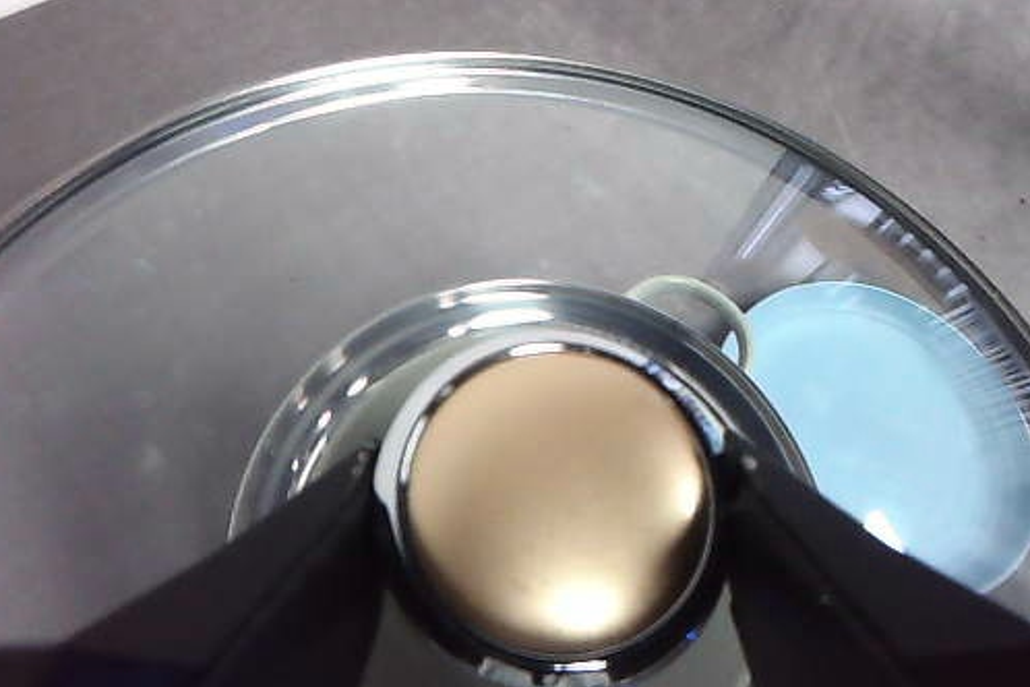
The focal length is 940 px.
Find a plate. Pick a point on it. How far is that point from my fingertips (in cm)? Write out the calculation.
Where the fingertips would meet: at (552, 466), depth ≈ 13.3 cm
Plate: at (911, 421), depth ≈ 56.8 cm
Forward = object depth - fingertip depth = 56.8 - 13.3 = 43.5 cm
Right of the fingertips ≈ 21.6 cm
Down from the fingertips ≈ 6.0 cm
Distance = √(forward² + right² + down²) = √(43.5² + 21.6² + 6.0²) = 48.9 cm
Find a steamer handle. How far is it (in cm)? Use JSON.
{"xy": [561, 493], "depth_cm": 10.7}
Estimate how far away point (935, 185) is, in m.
0.680
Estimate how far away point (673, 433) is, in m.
0.111
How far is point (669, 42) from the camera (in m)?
0.726
